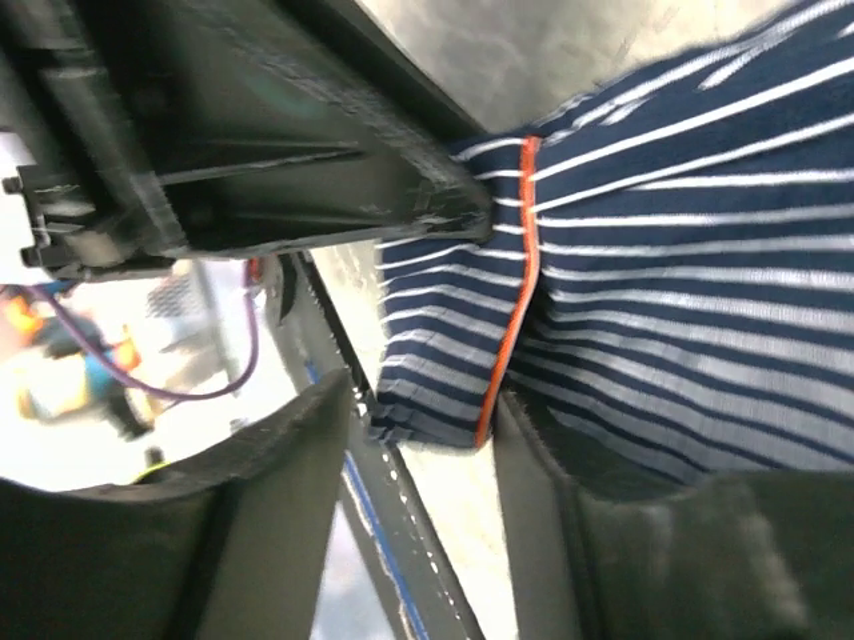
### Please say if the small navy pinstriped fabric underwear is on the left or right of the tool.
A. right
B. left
A

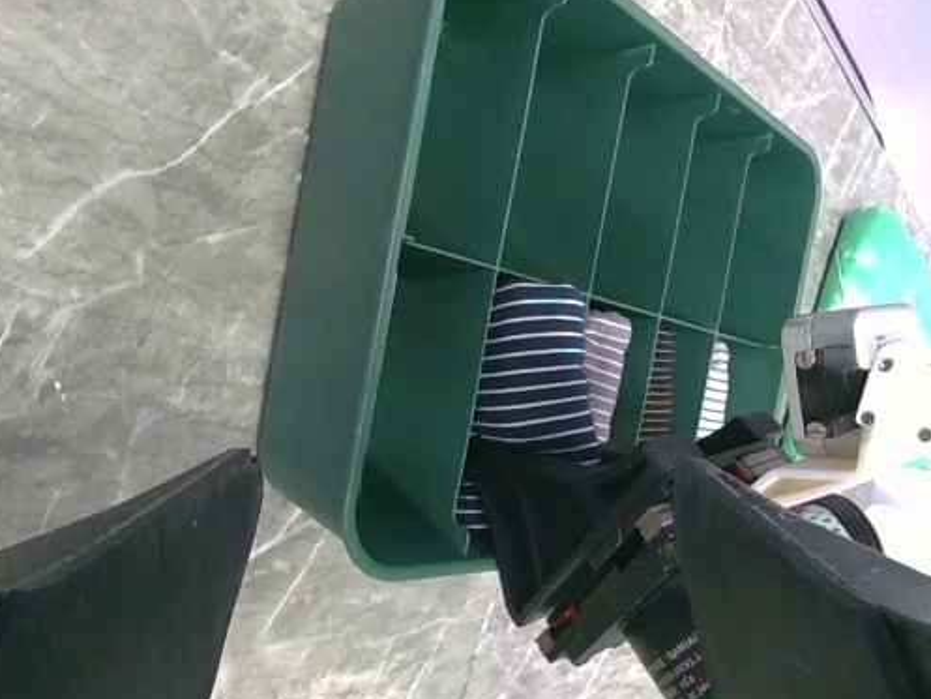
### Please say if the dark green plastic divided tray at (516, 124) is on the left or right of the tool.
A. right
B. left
A

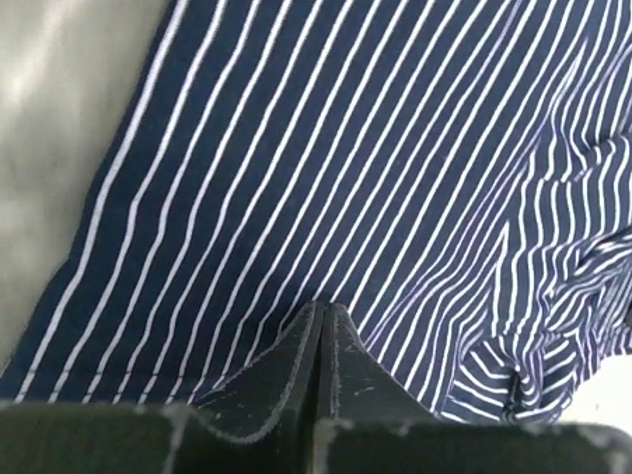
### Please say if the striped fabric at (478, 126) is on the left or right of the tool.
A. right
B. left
A

